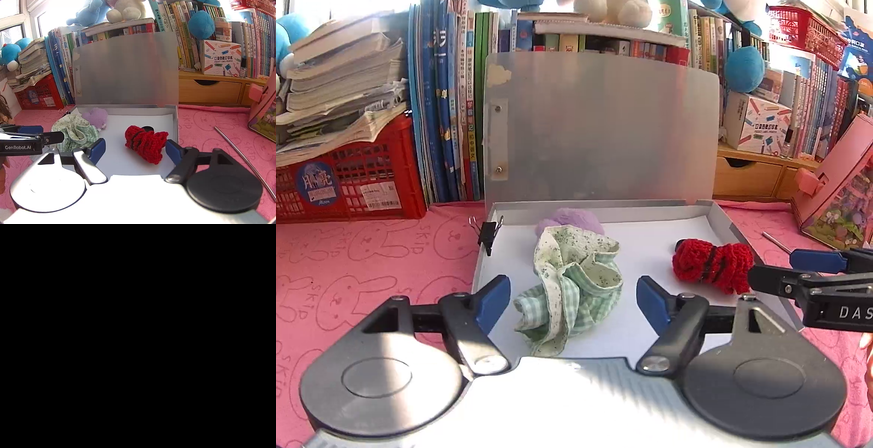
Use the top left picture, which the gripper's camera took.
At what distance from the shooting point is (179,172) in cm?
6.2

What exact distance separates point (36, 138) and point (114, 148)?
0.529ft

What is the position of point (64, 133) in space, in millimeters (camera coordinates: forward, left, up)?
(238, 152, -46)

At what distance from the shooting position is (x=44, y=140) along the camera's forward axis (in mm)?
148

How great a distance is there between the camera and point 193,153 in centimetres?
8.4

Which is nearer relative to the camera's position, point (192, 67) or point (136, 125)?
point (136, 125)

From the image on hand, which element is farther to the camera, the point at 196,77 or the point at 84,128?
the point at 196,77

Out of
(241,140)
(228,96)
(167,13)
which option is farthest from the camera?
(228,96)

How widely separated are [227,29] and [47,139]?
18.08 inches

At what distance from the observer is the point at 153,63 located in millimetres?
310

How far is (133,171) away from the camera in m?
0.212

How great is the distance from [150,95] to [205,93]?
0.524 ft

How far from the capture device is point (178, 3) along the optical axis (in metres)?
0.262

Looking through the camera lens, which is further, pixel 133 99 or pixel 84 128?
pixel 133 99

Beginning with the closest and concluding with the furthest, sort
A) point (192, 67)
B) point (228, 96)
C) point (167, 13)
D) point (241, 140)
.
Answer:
point (241, 140)
point (167, 13)
point (228, 96)
point (192, 67)

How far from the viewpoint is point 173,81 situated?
0.305 m

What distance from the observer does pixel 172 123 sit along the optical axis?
0.981ft

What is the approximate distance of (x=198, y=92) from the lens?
33.5 cm

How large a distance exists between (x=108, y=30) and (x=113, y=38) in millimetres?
41

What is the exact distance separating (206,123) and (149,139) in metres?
0.172

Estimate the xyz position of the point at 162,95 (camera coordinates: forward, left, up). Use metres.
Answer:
(0.323, -0.061, 0.041)

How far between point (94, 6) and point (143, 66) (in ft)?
0.865

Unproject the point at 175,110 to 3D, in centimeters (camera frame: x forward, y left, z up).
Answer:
(30.5, -8.9, 0.4)
